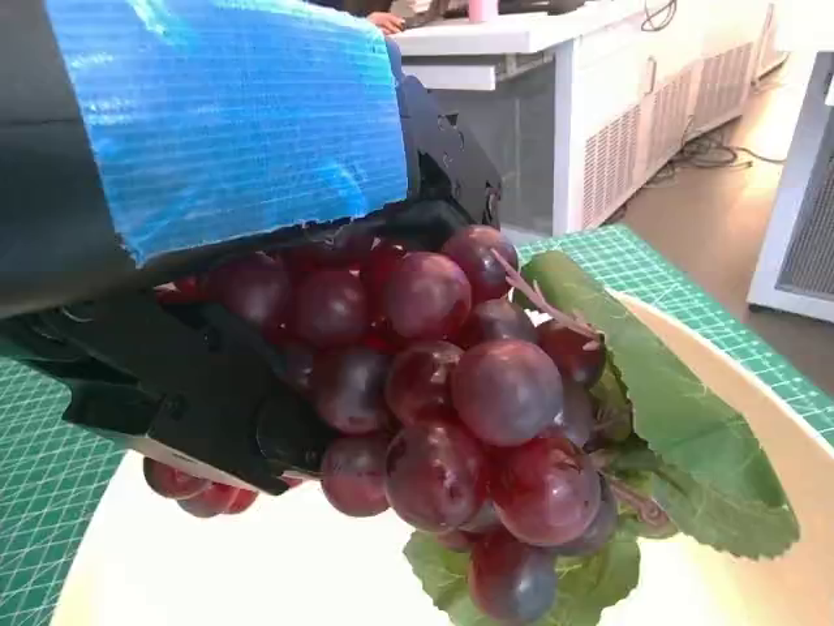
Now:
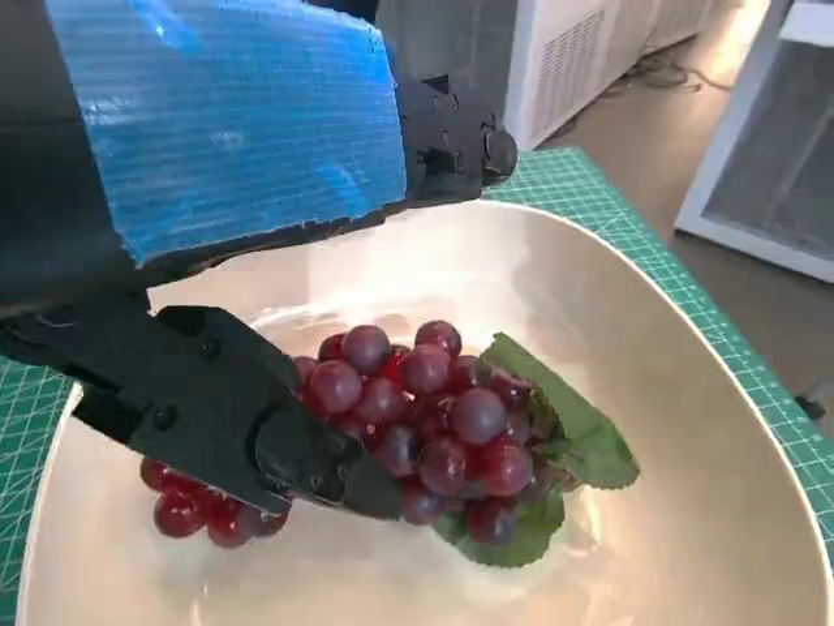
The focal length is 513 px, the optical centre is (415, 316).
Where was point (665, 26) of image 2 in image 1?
[704, 114]
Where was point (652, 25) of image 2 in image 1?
[690, 114]
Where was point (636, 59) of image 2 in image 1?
[679, 146]
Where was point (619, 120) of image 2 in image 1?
[671, 203]
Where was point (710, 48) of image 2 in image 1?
[756, 127]
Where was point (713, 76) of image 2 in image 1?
[763, 152]
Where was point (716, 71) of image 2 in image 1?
[765, 147]
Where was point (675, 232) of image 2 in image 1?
[749, 308]
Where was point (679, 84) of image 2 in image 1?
[729, 162]
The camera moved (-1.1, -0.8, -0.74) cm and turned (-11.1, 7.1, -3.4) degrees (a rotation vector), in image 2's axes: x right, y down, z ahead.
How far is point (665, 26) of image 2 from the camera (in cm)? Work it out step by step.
Match in image 1: (704, 114)
Lens distortion: small
Corrected for the turn = (704, 114) rotated by (11.1, -7.1, 3.4) degrees = (662, 23)
Disparity in x = 662 - 665 = -3 px, too small to triangulate
Depth ≈ 246.4 cm
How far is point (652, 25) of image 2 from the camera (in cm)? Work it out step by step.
Match in image 1: (690, 114)
Lens distortion: small
Corrected for the turn = (690, 114) rotated by (11.1, -7.1, 3.4) degrees = (649, 21)
Disparity in y = 21 - 25 = -4 px, too small to triangulate
Depth ≈ 233.0 cm
